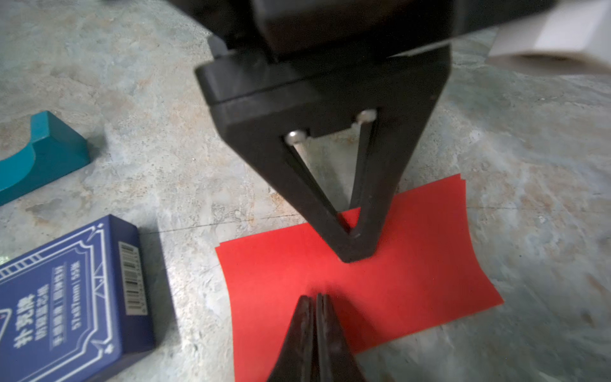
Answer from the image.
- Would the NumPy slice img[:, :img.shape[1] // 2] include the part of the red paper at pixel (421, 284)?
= no
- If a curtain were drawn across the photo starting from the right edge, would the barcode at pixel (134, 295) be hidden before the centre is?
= no
